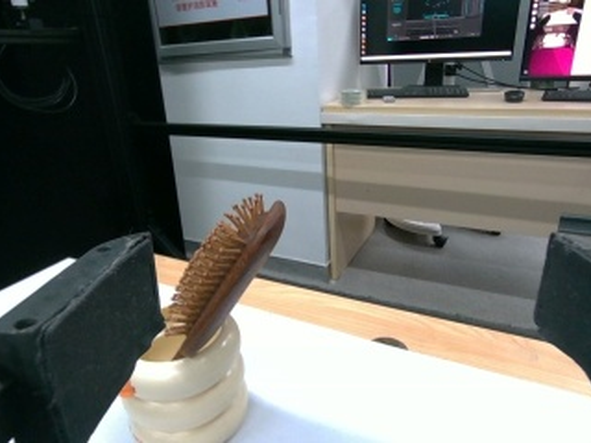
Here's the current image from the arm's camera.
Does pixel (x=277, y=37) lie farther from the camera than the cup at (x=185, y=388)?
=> Yes.
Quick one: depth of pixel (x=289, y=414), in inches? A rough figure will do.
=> Approx. 14 inches.
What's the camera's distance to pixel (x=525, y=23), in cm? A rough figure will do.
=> Approx. 138 centimeters.
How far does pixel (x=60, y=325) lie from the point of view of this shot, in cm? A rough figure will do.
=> Approx. 6 centimeters.
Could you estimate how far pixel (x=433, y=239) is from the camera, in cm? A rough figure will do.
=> Approx. 193 centimeters.
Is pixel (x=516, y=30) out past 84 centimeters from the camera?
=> Yes.
